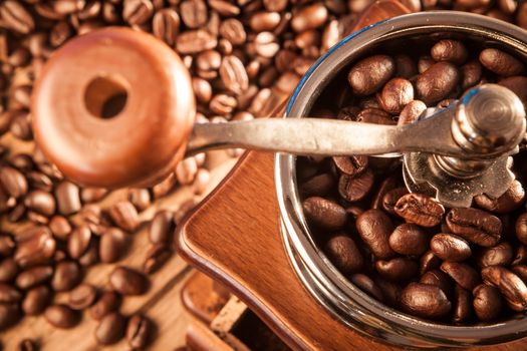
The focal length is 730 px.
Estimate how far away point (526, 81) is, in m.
0.178
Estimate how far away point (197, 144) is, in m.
0.129
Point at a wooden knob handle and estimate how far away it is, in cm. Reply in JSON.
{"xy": [114, 108], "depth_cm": 12.4}
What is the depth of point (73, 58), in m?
0.121
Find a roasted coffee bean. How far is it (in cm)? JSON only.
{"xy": [475, 226], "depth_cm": 17.2}
